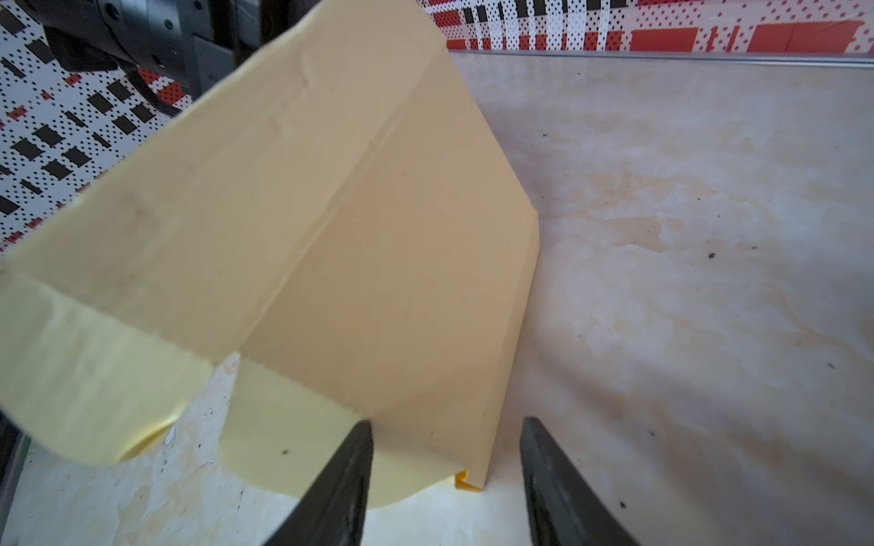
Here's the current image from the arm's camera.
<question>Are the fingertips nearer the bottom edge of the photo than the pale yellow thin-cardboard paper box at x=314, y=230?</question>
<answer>yes</answer>
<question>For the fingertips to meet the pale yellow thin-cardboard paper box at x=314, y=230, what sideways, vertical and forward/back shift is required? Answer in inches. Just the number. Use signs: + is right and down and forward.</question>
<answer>(-1.4, -2.3, 0.8)</answer>
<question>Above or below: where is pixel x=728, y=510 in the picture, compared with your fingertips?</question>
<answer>below</answer>
